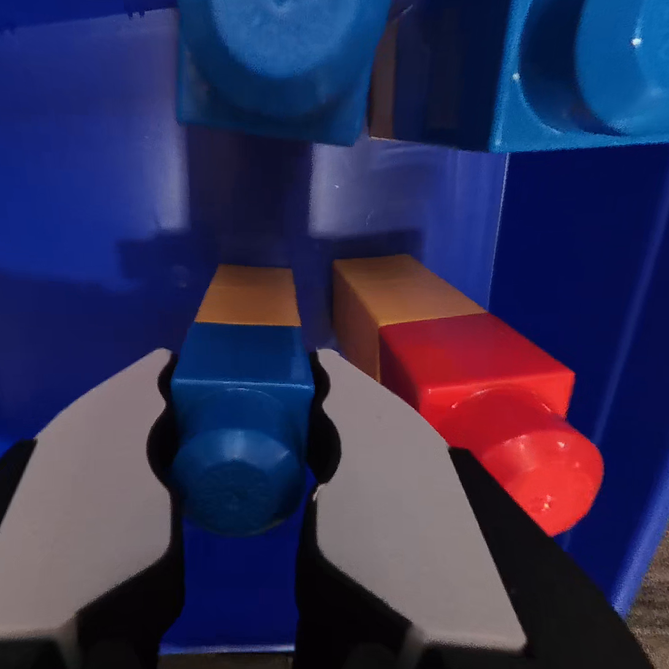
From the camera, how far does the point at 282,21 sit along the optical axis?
0.210 feet

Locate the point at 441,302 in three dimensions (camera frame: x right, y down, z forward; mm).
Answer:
(30, -9, 157)

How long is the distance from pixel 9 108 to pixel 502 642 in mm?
218

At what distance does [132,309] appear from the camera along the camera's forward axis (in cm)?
21.0

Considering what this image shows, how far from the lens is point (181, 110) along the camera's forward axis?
0.08 m

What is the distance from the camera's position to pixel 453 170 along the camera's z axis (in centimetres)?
20.7

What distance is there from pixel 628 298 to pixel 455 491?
0.317ft

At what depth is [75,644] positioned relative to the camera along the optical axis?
0.175 ft

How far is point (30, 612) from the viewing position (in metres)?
0.05

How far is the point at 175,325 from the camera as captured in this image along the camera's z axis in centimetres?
21.5

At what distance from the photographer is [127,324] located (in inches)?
8.33

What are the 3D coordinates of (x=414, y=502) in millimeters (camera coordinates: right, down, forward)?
(13, 28, 82)

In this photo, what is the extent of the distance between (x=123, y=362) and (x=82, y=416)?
0.14m

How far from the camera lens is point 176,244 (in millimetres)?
202

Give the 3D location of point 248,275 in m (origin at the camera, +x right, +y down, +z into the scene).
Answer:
(-0.033, -0.022, 0.185)
